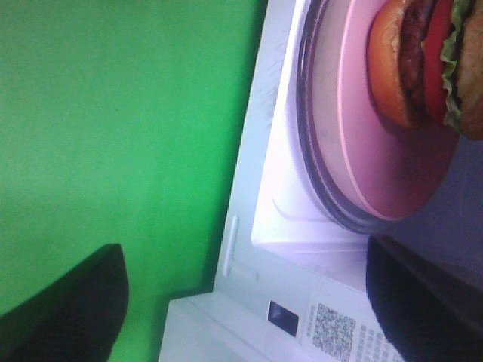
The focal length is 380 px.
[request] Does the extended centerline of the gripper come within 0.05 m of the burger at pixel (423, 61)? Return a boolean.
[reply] false
